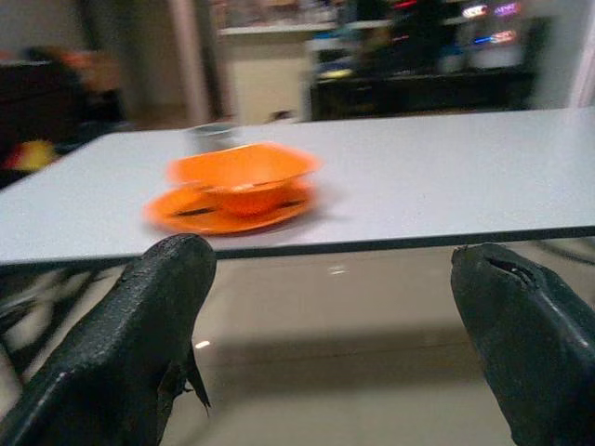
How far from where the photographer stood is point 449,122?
95.0cm

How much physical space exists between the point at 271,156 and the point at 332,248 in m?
0.191

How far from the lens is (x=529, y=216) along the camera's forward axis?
456 millimetres

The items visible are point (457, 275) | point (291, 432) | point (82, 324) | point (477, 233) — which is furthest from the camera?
point (291, 432)

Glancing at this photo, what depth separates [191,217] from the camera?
1.575 ft

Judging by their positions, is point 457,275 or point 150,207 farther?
point 150,207

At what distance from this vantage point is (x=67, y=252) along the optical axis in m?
0.444

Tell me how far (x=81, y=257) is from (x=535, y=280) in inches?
18.18

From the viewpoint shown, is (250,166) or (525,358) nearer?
(525,358)

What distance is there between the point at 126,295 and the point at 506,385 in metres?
0.076

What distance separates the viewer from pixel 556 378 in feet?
0.210

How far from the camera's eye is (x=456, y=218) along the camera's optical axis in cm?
46.5

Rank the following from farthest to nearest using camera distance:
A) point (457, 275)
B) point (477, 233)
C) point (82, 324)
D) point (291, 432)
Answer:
point (291, 432)
point (477, 233)
point (457, 275)
point (82, 324)

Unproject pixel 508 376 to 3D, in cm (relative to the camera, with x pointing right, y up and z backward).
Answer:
(4.2, -3.1, -7.7)

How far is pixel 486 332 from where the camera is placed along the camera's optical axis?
84mm

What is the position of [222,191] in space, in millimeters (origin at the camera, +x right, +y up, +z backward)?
(-91, 36, -442)

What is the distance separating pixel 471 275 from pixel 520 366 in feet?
0.075

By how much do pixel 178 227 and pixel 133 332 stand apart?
40.6 cm

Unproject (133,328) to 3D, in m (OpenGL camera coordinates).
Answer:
(-0.027, -0.017, -0.061)

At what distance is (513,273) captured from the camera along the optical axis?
77 millimetres

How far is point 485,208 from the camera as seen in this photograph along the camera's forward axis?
0.484m

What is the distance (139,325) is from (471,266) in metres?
0.073

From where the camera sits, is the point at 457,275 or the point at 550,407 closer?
the point at 550,407
